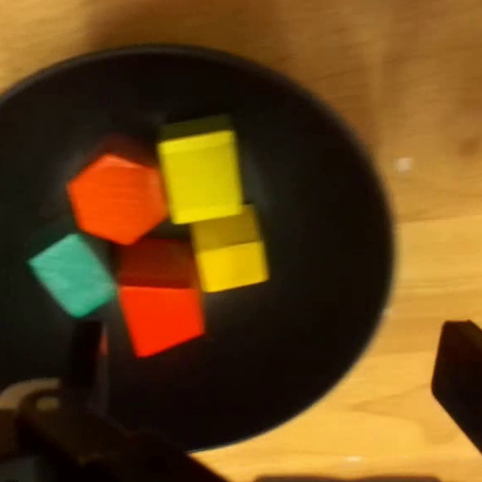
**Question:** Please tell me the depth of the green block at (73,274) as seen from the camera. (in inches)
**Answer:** About 10.1 in.

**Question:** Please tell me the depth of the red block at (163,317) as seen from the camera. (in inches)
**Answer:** About 10.0 in.

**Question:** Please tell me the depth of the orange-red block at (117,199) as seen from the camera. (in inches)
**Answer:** About 9.6 in.

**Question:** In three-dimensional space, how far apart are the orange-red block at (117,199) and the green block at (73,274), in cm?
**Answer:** Straight line: 3.8 cm.

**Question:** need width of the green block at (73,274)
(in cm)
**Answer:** Something like 2.7 cm.

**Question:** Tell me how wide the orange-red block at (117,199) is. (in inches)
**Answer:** Close to 1.6 in.

